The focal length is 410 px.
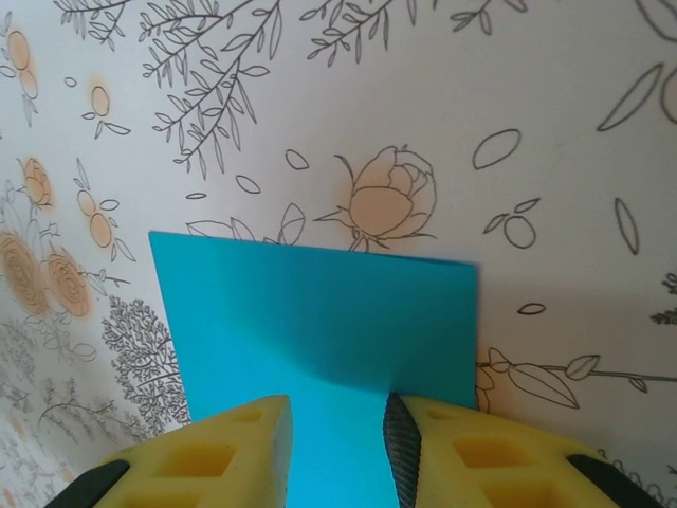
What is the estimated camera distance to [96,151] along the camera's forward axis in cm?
12.3

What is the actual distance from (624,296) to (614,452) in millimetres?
29

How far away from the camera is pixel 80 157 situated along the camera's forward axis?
129mm

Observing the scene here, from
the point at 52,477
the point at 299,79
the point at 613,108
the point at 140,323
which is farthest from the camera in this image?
the point at 52,477

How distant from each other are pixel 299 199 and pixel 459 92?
3.9 cm

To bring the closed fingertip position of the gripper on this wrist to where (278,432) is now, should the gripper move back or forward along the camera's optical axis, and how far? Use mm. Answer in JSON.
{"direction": "back", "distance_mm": 19}

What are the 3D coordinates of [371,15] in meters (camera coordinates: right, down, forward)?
(0.005, -0.040, 0.069)

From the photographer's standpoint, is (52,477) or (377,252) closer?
(377,252)

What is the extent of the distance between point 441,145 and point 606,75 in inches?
0.96

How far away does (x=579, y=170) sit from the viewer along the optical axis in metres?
0.060

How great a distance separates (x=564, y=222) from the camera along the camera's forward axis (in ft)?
0.207

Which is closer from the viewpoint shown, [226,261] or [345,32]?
[345,32]

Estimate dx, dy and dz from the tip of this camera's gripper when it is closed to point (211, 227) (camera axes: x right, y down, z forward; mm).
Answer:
(-35, -42, 13)

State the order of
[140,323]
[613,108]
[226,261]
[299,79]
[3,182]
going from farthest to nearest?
[3,182] → [140,323] → [226,261] → [299,79] → [613,108]

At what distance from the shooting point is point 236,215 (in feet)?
0.329

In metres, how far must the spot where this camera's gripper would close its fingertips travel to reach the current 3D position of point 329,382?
0.009

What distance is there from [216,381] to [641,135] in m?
0.118

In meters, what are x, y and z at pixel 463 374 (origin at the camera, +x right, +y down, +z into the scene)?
(0.024, 0.023, 0.080)

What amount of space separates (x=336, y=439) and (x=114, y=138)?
0.338ft

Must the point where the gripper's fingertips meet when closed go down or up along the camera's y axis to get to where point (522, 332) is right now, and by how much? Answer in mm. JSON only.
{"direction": "up", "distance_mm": 22}

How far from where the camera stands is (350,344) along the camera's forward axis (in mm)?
92

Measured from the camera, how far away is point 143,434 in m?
0.165

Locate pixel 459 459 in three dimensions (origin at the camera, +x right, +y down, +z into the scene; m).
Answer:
(0.018, 0.031, 0.062)

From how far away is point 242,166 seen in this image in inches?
3.72

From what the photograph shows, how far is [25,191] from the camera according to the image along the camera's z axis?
156mm
